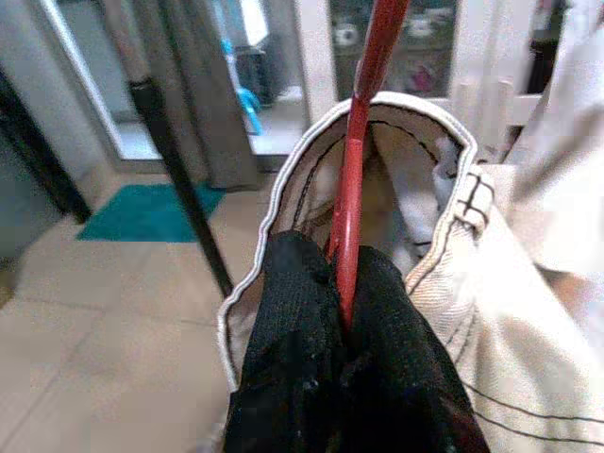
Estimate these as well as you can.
which is nearer, pixel column 216, row 58 or pixel column 368, row 343
=> Pixel column 368, row 343
which is nearer, pixel column 527, row 56 or pixel column 432, row 297
=> Pixel column 432, row 297
which is nearer, pixel column 69, row 377 or pixel column 525, row 38
=> Pixel column 525, row 38
